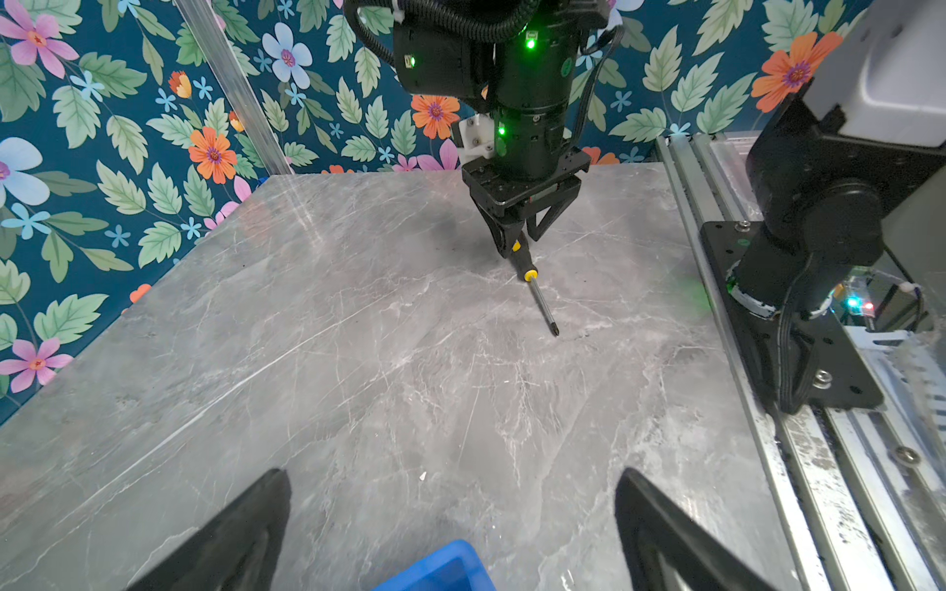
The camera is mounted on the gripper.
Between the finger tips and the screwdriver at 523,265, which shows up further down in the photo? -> The finger tips are further down in the photo.
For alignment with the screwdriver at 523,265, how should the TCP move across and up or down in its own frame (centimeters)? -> You'd move 7.5 cm right and 5.1 cm down.
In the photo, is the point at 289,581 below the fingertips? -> Yes.
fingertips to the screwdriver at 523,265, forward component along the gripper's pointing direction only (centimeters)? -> Roughly 28.5 cm.
